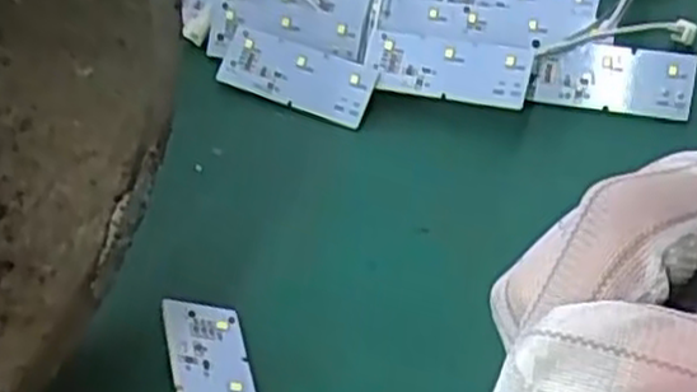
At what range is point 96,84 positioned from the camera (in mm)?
270

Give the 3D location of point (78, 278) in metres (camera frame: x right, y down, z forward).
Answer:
(-0.081, 0.025, 0.288)

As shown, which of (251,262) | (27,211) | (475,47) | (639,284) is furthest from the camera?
(475,47)

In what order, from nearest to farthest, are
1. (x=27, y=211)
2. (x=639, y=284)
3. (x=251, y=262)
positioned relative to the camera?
(x=639, y=284)
(x=27, y=211)
(x=251, y=262)

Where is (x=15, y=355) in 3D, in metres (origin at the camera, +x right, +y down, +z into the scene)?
(-0.097, 0.047, 0.279)

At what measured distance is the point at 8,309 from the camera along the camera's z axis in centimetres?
28.1

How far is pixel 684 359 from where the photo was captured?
0.479 ft

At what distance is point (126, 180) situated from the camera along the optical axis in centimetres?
28.4

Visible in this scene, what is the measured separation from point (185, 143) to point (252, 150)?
0.026 metres

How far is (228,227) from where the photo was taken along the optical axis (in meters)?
0.331

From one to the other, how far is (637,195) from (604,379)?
3.3 cm

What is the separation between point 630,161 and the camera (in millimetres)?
339

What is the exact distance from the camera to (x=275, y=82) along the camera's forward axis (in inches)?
14.56

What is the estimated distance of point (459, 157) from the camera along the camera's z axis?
0.339m

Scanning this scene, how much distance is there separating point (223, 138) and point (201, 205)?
3.8 cm

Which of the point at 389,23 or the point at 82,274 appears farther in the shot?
the point at 389,23

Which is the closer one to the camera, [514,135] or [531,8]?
[514,135]

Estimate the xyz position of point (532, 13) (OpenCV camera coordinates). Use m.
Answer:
(0.074, -0.074, 0.374)

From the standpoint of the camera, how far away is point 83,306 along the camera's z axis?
0.949 feet

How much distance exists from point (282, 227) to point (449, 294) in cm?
6.7

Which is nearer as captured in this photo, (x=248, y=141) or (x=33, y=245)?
(x=33, y=245)

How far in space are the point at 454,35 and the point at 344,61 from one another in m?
0.044
